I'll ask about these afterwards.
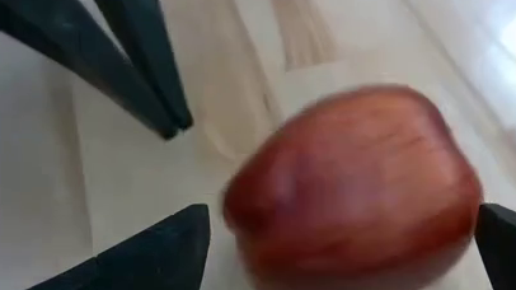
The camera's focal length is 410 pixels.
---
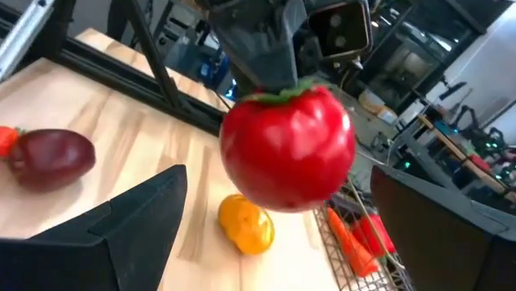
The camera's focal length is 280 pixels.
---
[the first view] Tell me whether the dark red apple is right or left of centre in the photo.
Right

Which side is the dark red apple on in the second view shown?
Left

